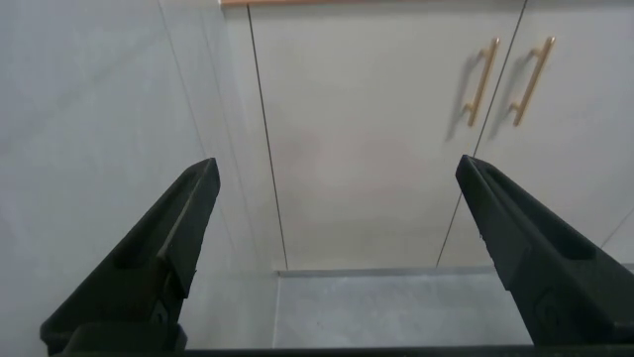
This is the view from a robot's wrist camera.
| farther one between the point at (247, 267) and the point at (221, 263) | point at (247, 267) |
| farther one between the point at (326, 61) and the point at (478, 334) | point at (478, 334) |
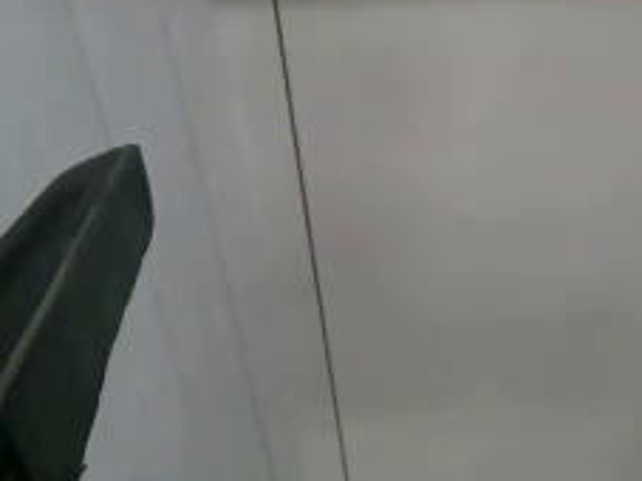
| farther one between the point at (425, 340) and the point at (349, 106) | point at (425, 340) |
| farther one between the point at (131, 123) and the point at (405, 298) | point at (405, 298) |
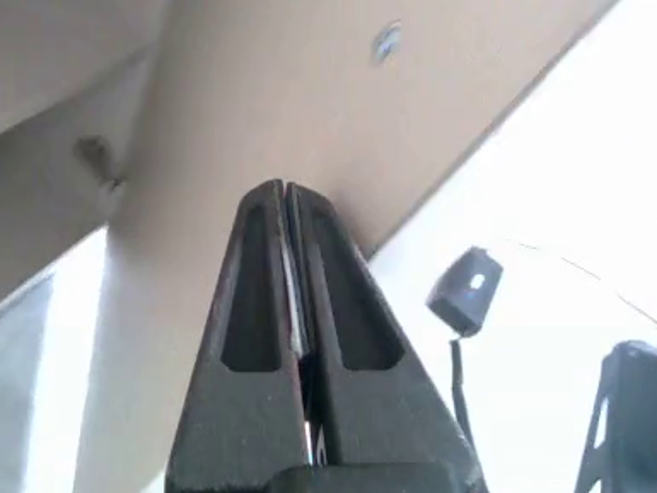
| farther one between the point at (17, 411) and the point at (74, 284) | point at (74, 284) |
| farther one between the point at (106, 41) and the point at (46, 357) | point at (46, 357) |
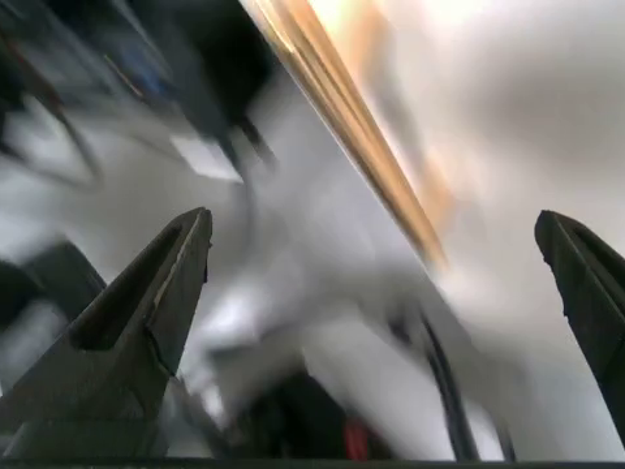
| farther one between the point at (60, 312) and the point at (113, 236) | point at (113, 236) |
